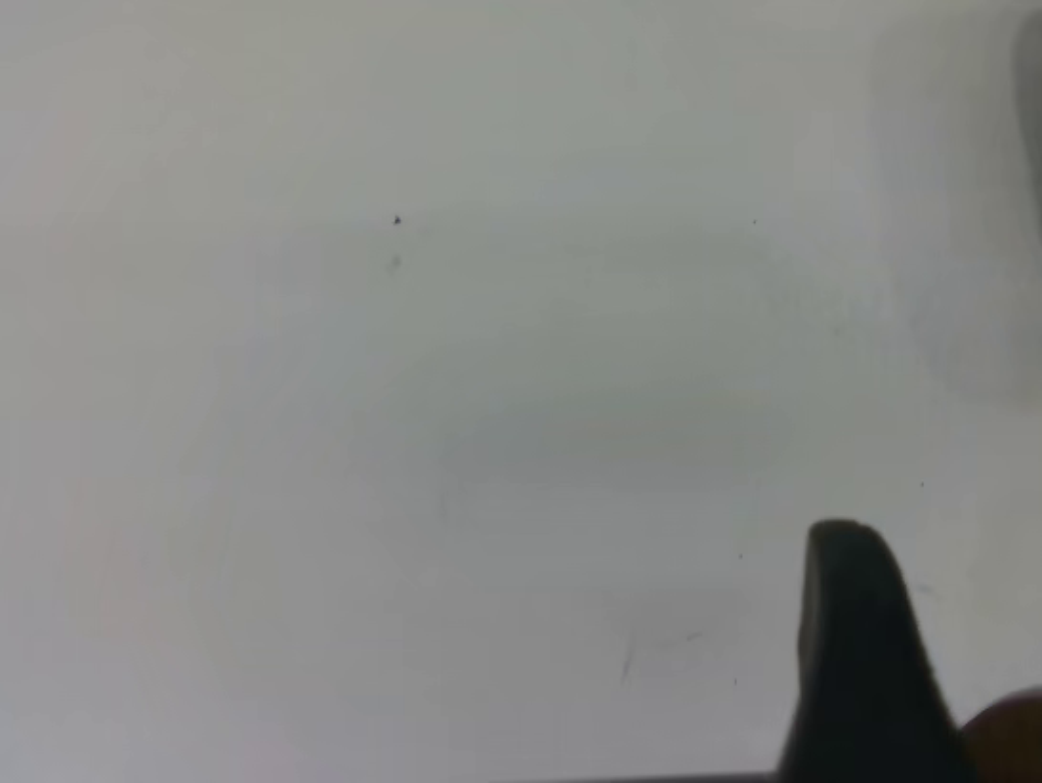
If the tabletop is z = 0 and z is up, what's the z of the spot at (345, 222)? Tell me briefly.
It's 0 mm up.

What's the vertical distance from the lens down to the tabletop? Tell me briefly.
It's 428 mm up.

